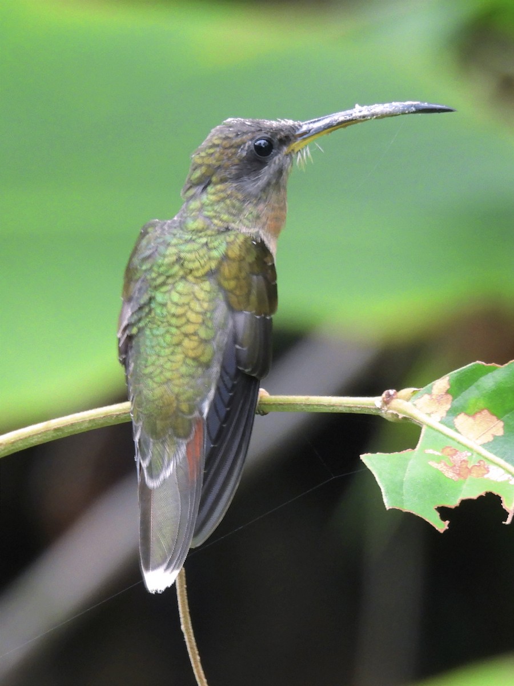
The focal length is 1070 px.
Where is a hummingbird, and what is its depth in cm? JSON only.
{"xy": [210, 324], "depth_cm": 20.4}
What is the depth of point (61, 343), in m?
0.22
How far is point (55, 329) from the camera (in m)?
0.23
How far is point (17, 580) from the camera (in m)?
0.28
